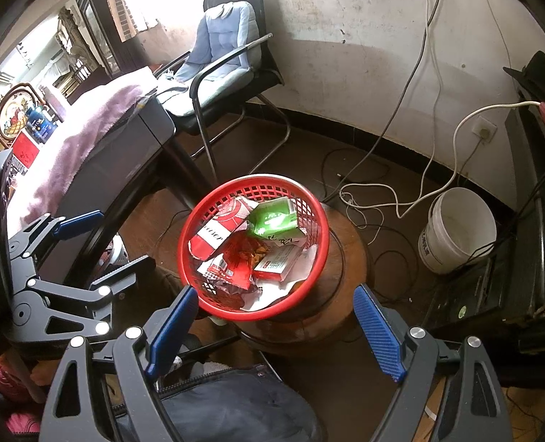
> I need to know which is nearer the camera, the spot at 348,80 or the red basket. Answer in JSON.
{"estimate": "red basket"}
